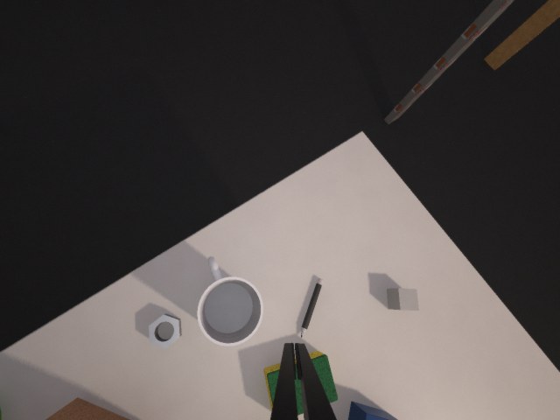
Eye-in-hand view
(1) Tell me how far into the scene the pen seen at (311, 305) sits, measured from the camera.
Solution: 428 mm
(2) What is the distance between the mug seen at (229, 309) and the point at (46, 311), measured point to point?
Solution: 1052 mm
(3) Let me know the depth of the nut seen at (155, 335).
Solution: 365 mm
(4) Which is farther from the spot the photo was taken from, the cube seen at (402, 299) or the point at (142, 367)?
Solution: the cube seen at (402, 299)
